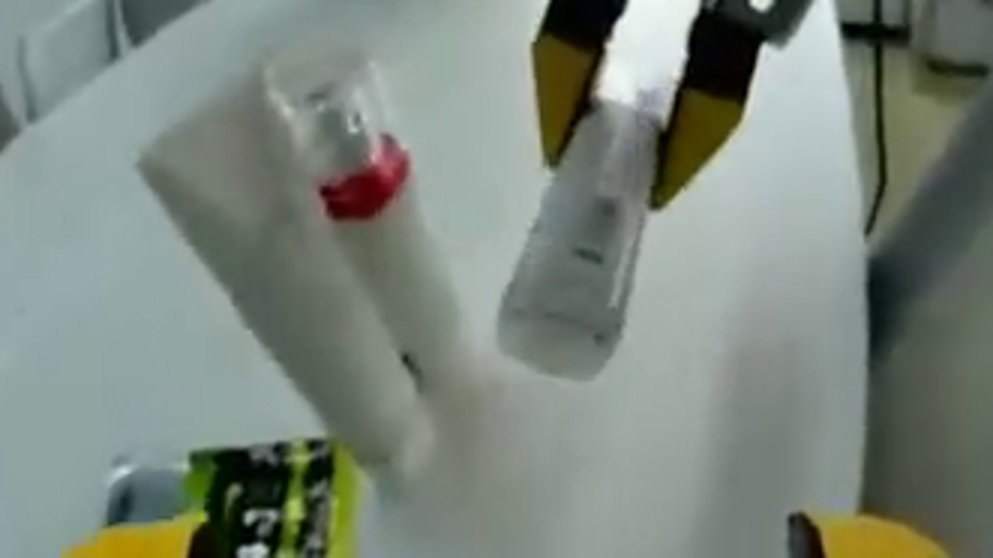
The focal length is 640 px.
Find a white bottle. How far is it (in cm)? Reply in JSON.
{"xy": [562, 310], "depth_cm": 14.5}
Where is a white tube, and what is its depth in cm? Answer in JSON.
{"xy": [223, 172], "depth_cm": 16.7}
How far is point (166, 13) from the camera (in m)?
3.073
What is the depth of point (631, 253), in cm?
16.1
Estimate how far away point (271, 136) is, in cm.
18.7
